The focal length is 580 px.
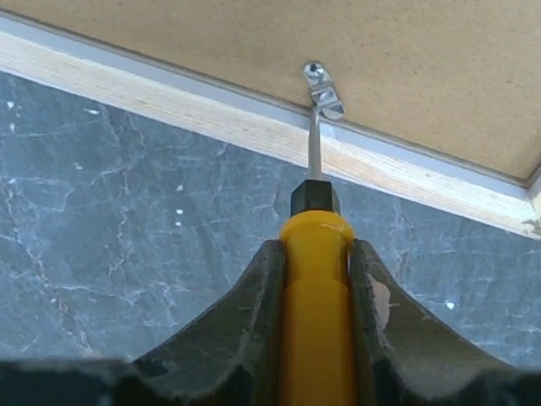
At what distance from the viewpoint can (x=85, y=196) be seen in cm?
25.8

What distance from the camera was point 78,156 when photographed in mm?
243

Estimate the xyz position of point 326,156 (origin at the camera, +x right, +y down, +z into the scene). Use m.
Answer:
(0.020, -0.016, 0.199)

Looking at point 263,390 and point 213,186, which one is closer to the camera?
point 263,390

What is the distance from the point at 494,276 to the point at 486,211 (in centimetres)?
6.3

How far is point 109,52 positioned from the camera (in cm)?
19.2

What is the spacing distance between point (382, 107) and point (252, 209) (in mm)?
79

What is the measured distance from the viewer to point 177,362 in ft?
0.25

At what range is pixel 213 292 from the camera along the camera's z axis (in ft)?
0.95

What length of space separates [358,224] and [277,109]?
73 mm

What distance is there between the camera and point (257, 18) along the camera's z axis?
17.9 cm

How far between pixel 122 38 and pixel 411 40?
0.09 meters

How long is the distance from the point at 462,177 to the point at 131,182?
0.13 metres

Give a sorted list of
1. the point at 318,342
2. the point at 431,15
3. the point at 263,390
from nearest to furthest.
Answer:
the point at 263,390
the point at 318,342
the point at 431,15

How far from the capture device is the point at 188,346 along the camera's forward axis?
8.3 cm

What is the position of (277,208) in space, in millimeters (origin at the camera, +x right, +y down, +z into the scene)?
(4, 2, 246)

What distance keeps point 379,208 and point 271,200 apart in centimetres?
4.5

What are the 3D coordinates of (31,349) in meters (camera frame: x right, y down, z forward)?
(-0.135, 0.083, 0.347)

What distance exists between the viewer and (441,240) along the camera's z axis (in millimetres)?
244

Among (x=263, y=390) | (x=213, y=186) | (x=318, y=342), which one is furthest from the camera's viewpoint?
(x=213, y=186)

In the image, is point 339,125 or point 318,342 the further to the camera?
point 339,125

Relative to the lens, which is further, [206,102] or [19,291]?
[19,291]

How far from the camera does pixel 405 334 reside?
3.33 inches
